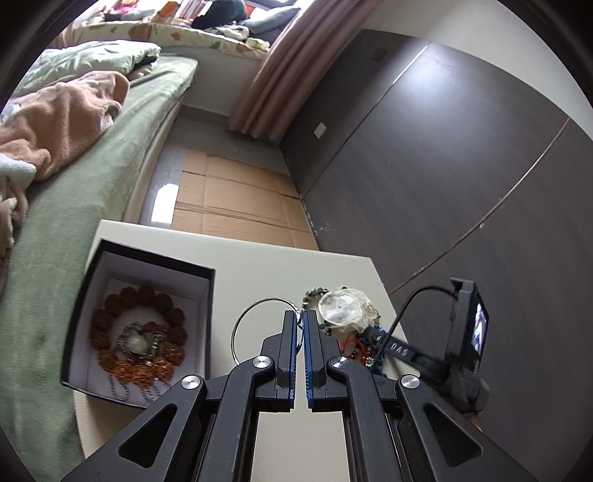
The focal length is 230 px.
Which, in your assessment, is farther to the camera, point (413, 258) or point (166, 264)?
point (413, 258)

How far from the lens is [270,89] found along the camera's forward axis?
3.785 ft

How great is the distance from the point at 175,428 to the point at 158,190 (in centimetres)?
99.4

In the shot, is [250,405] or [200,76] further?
[200,76]

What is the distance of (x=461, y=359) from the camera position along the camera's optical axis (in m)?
0.136

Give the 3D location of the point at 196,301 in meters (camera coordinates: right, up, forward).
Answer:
(-0.097, -0.042, 0.200)

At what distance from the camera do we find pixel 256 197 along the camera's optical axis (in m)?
1.107

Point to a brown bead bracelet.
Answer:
(111, 319)

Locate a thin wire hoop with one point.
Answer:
(234,334)

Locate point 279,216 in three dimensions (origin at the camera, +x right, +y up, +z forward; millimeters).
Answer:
(-92, 205, 1109)

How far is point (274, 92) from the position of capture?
3.848ft

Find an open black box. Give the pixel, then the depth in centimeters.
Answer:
(208, 274), 17.4 centimeters

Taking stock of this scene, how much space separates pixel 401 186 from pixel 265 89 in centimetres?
105.0

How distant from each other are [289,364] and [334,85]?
5.092ft

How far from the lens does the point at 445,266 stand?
59.1 centimetres

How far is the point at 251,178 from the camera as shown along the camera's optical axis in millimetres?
1183

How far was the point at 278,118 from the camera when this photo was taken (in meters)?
1.375

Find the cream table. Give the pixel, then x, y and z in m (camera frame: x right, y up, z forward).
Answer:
(259, 267), at (-0.047, -0.012, 0.278)

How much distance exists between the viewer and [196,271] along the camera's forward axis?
16.9 cm

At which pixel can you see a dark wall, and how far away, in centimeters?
(445, 167), 59.9 centimeters

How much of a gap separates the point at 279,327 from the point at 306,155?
126.5 centimetres

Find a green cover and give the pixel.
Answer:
[74,223]

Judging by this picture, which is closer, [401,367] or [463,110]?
[401,367]
